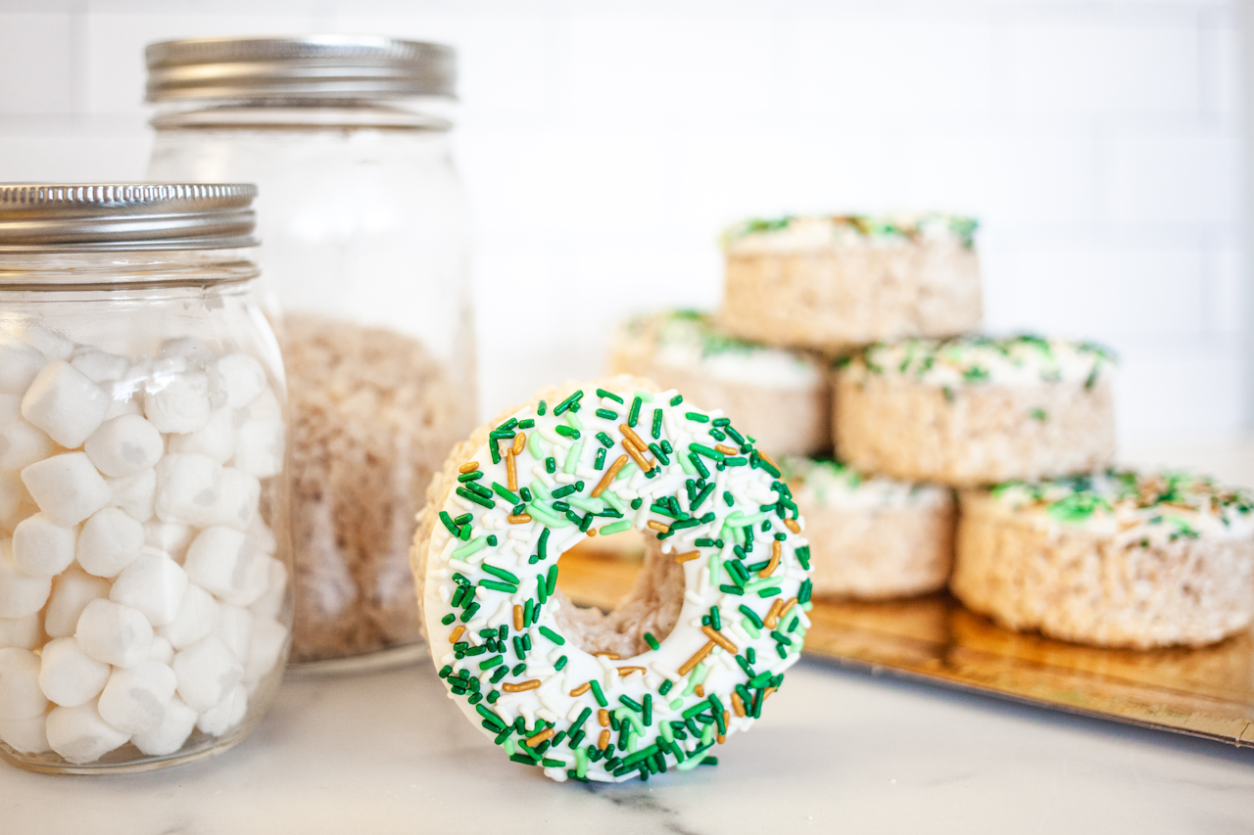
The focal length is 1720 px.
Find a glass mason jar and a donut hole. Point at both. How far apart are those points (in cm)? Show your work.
Glass mason jar: pixel (343, 296), depth ≈ 46.6 cm
Donut hole: pixel (628, 608), depth ≈ 42.7 cm
Offset across the image ≈ 11.1 cm
Depth offset = 46.6 − 42.7 = 3.9 cm
Total distance = √(offset across the image² + depth offset²) = √(11.1² + 3.9²) = 11.8 cm
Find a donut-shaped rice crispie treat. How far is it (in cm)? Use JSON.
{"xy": [670, 613], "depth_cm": 41.2}
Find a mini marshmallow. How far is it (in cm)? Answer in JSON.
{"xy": [64, 404], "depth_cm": 37.7}
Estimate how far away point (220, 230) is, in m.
0.40
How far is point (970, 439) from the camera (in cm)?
51.8
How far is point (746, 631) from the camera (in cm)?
39.6
